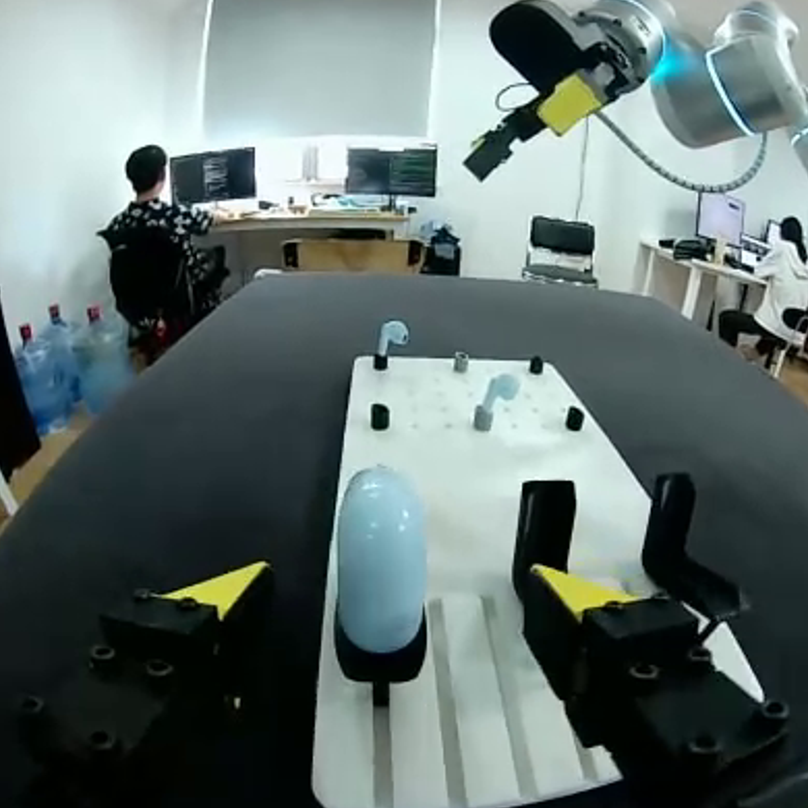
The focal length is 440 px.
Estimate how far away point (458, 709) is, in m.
0.109
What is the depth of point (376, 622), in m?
0.102
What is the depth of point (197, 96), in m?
2.175
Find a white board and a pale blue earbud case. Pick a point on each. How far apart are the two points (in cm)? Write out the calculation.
White board: pixel (467, 473), depth ≈ 21.6 cm
Pale blue earbud case: pixel (384, 556), depth ≈ 10.5 cm
Difference across the image ≈ 3.8 cm
Depth difference = 21.6 - 10.5 = 11.1 cm
Straight-line distance = √(difference across the image² + depth difference²) = √(3.8² + 11.1²) = 11.7 cm
